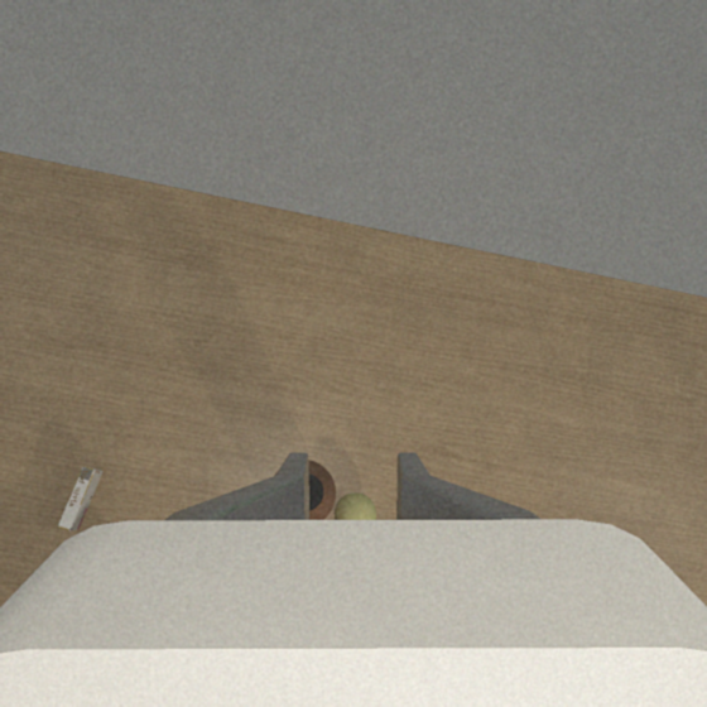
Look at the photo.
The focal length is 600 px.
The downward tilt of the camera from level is 74 deg.
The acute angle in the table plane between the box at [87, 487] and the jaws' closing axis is 73 deg.
